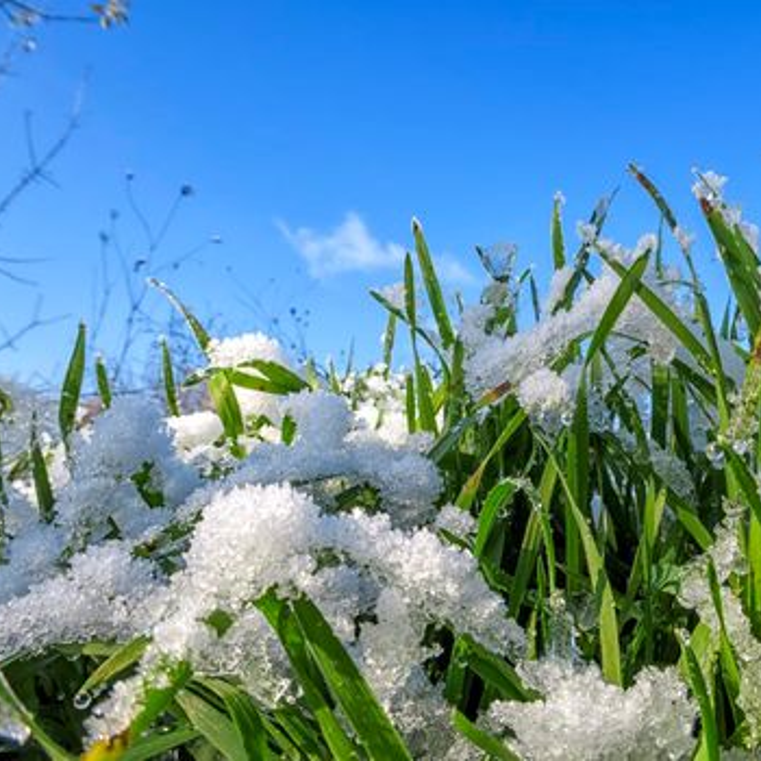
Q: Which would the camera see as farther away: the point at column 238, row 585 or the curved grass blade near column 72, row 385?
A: The curved grass blade near column 72, row 385
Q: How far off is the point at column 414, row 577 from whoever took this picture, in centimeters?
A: About 39.1 cm
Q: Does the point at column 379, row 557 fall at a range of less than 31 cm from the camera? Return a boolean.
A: False
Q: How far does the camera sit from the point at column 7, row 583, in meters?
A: About 0.451 m
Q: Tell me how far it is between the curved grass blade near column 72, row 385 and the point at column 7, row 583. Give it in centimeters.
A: About 8.7 cm
